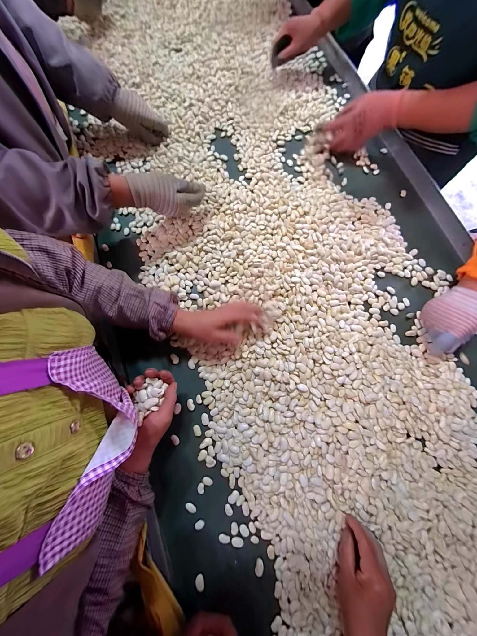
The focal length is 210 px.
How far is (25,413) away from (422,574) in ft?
1.906

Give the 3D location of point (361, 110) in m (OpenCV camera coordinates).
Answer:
(0.284, -0.476, 0.487)

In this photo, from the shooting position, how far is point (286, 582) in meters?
0.347

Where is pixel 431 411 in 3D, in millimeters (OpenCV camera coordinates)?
(371, 180, 408)

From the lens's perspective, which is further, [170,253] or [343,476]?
[170,253]

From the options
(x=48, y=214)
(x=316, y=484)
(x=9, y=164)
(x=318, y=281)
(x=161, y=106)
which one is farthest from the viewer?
(x=161, y=106)

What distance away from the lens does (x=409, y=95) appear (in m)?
0.448

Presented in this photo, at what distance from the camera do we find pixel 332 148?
54.4 centimetres

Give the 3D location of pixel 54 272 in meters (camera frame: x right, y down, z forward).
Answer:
(-0.251, -0.063, 0.289)

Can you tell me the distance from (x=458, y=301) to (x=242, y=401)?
0.448 meters

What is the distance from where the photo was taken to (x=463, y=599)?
329 mm

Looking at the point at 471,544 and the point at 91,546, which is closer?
the point at 91,546

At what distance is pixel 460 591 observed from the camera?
1.082 feet

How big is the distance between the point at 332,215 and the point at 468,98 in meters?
0.316

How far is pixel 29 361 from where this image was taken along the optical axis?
0.192 metres

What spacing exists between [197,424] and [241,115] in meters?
0.805

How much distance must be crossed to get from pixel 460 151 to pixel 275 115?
0.487m

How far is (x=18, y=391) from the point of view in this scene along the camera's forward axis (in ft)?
0.589

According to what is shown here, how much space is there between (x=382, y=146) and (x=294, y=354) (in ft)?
2.037

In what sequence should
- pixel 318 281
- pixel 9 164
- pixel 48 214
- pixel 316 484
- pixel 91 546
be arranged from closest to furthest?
pixel 91 546, pixel 9 164, pixel 48 214, pixel 316 484, pixel 318 281

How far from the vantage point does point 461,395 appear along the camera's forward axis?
424mm

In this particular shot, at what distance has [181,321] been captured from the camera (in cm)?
36.9

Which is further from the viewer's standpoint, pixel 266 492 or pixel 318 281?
pixel 318 281
